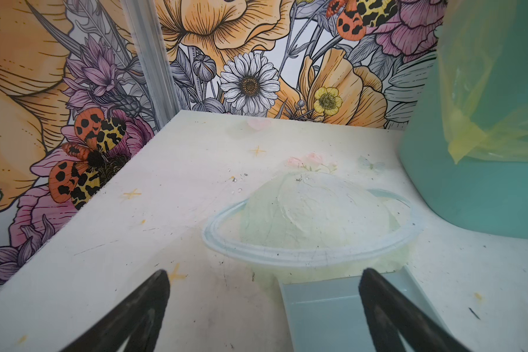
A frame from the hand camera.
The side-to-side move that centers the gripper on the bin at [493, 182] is 23 cm right.
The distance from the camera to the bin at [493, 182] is 20 cm.
